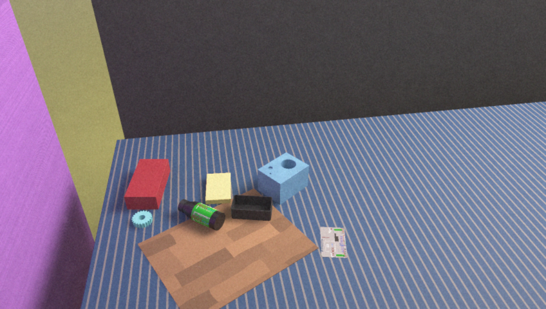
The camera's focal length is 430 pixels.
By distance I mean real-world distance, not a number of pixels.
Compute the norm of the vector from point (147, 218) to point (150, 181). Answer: Approximately 10.3 cm.
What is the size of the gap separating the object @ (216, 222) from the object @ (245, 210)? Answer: Approximately 1.9 cm.
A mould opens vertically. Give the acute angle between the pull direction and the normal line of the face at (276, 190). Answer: Approximately 90 deg.
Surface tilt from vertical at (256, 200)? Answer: Approximately 0 deg.
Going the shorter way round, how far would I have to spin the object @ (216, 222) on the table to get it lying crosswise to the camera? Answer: Approximately 30 deg.
